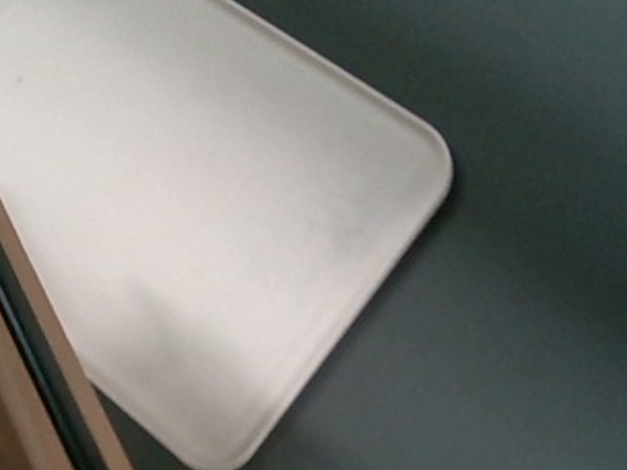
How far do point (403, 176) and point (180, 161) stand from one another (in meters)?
0.149

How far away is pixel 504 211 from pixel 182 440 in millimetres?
251

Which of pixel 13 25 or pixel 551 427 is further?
pixel 13 25

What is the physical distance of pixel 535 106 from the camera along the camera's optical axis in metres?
0.506

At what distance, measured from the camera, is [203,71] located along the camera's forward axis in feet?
1.797

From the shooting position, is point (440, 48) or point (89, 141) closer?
point (440, 48)

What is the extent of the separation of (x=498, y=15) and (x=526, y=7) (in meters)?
0.017

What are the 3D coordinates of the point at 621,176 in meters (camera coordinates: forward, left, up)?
(0.492, -0.177, 0.033)

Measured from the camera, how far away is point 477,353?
19.37 inches

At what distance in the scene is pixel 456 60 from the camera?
51.8cm

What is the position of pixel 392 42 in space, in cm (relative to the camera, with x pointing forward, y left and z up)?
(52.7, -4.8, 12.1)

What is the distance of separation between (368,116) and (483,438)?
21.2cm

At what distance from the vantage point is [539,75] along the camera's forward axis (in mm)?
508

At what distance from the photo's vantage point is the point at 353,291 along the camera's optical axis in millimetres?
510

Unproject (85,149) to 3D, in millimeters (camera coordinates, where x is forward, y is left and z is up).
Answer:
(556, 162, 61)

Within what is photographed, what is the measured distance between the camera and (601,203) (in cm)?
49.2

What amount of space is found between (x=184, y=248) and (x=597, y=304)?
258 mm

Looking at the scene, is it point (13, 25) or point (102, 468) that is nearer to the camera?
point (102, 468)

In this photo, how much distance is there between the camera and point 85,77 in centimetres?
56.4

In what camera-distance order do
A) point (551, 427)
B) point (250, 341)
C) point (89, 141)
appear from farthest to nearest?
point (89, 141) > point (250, 341) > point (551, 427)

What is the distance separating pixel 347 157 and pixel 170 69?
0.140 meters

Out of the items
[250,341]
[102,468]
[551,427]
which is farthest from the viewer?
[250,341]

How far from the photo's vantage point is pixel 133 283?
0.536 metres
